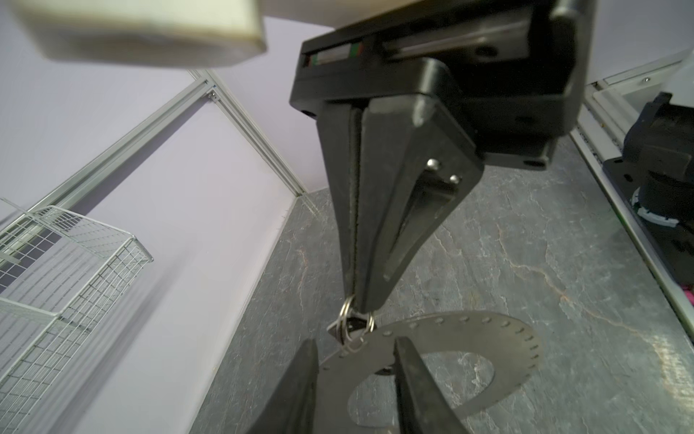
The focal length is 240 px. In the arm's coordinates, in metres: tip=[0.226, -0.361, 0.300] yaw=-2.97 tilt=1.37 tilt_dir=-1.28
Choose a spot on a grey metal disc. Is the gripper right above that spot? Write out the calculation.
Grey metal disc: at (367, 351)
Going straight down, the gripper lands at: (365, 363)
Gap right in the picture ≈ 0.004 m
Gap up in the picture ≈ 0.001 m
Picture right, in the arm's axes = (cos(yaw), sin(yaw)) = (cos(-2.97), sin(-2.97)) = (-0.985, -0.171)
Picture up, in the arm's axes = (-sin(yaw), cos(yaw)) = (0.171, -0.985)
Move = gap right · picture right + gap up · picture up = 0.004 · (-0.985, -0.171) + 0.001 · (0.171, -0.985) = (-0.004, -0.002) m
Target = tip + move = (0.226, -0.361) + (-0.004, -0.002) = (0.222, -0.363) m
Distance to move = √((-0.004)² + (-0.002)²) = 0.004 m
Lined up (within 0.02 m)? 0.004 < 0.02, so yes
